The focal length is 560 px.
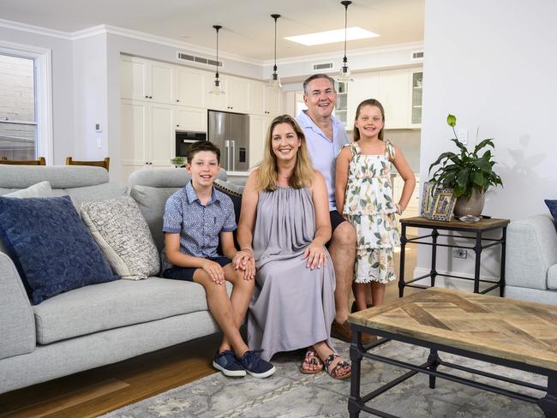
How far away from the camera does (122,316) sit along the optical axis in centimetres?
222

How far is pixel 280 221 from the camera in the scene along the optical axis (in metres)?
2.77

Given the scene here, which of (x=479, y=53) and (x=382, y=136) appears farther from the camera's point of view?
(x=479, y=53)

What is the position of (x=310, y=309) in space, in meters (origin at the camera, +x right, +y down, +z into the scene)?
(0.15, 0.46, 2.58)

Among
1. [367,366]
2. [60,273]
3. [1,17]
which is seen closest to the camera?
[60,273]

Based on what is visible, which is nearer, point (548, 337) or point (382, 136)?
point (548, 337)

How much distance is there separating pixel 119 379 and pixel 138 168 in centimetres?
531

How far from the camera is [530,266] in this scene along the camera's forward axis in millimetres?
3150

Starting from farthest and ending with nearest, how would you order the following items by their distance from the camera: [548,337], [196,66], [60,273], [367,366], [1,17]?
[196,66] > [1,17] > [367,366] > [60,273] > [548,337]

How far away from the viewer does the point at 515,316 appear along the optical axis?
1.91 meters

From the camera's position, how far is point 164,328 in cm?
240

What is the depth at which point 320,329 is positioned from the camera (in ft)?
8.40

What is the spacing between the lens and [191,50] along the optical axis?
785 cm

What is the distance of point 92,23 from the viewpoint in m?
6.66

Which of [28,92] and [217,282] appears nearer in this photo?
[217,282]

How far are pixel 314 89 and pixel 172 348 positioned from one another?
5.26 feet

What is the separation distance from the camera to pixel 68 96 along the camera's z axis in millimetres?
7285

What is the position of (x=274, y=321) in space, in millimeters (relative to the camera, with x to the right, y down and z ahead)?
(-18, 515, 2570)

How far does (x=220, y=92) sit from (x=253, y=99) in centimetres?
186

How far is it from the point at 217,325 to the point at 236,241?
52 cm

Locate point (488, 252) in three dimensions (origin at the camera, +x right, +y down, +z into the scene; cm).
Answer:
(150, 31, 402)

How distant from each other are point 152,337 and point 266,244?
0.73 metres

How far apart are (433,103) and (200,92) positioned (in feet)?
15.2
